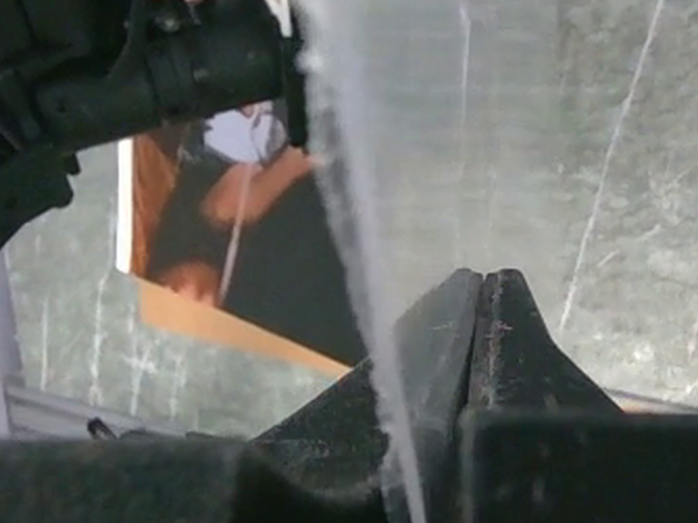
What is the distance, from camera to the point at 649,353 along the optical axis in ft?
1.60

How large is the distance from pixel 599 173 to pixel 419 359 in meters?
0.41

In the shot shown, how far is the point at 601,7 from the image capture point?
18.02 inches

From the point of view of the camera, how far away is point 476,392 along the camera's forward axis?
91 millimetres

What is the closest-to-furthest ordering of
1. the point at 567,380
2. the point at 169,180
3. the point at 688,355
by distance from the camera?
1. the point at 567,380
2. the point at 688,355
3. the point at 169,180

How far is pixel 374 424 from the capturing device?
0.275 ft

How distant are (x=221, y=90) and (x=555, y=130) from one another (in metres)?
0.18

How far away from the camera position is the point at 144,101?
1.383 feet

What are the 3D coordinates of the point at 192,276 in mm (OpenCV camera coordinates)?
(-118, 9, 748)

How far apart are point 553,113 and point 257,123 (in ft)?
0.79

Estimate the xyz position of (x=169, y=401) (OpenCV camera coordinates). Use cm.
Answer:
(-14.4, 11.4, 81.1)

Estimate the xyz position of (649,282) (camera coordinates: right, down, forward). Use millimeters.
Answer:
(163, 12, 478)

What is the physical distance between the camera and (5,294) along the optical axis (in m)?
0.97

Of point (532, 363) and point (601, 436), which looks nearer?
point (601, 436)

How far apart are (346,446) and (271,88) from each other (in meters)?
0.38

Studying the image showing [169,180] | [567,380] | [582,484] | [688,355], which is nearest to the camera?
[582,484]

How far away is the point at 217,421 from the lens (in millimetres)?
772

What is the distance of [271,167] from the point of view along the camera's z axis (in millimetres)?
656

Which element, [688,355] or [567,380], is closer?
[567,380]

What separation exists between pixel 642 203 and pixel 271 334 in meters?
0.32

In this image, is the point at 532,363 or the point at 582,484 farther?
the point at 532,363

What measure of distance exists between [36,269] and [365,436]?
2.883 ft

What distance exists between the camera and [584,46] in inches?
18.49
